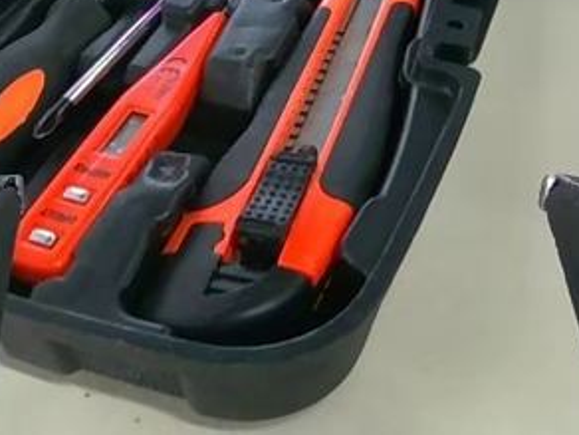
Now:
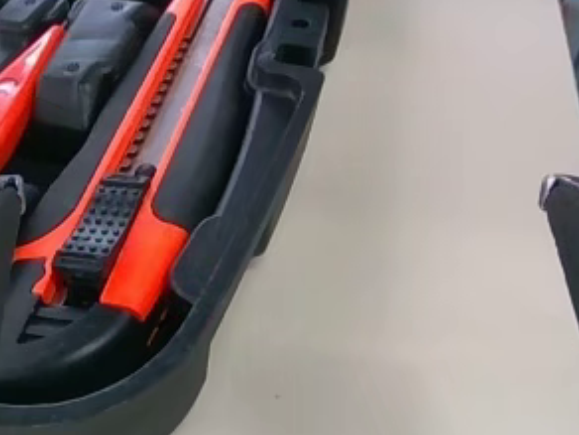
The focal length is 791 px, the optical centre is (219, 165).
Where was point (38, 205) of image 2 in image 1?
[211, 175]
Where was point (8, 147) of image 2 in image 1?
[179, 122]
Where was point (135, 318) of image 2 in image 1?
[309, 282]
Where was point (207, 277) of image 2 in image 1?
[380, 250]
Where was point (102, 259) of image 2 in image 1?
[280, 226]
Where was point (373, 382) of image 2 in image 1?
[522, 360]
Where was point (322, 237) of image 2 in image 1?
[469, 225]
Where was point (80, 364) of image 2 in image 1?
[259, 318]
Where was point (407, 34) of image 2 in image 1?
[547, 41]
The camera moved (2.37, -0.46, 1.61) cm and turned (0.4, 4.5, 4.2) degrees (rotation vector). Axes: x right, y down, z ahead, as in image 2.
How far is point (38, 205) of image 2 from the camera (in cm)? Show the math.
Match in image 1: (211, 175)
Lens distortion: small
Without the rotation = (211, 175) rotated by (-0.4, -4.5, -4.2) degrees = (150, 183)
Parallax in x = 150 - 38 = 112 px
Pixels from centre = 150 - 219 = -69 px
Depth = (focal length * move right - pixels from centre * move ahead) / parallax = (791 * 2.37 - (-69) * 1.61) / 112 = (1874.67 - (-111.09)) / 112 = 1985.76 / 112 = 17.7 cm
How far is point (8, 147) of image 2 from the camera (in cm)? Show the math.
Match in image 1: (179, 122)
Lens distortion: small
Without the rotation = (179, 122) rotated by (-0.4, -4.5, -4.2) degrees = (114, 133)
Parallax in x = 114 - 8 = 106 px
Pixels from centre = 114 - 219 = -105 px
Depth = (focal length * move right - pixels from centre * move ahead) / parallax = (791 * 2.37 - (-105) * 1.61) / 106 = (1874.67 - (-169.05)) / 106 = 2043.72 / 106 = 19.3 cm
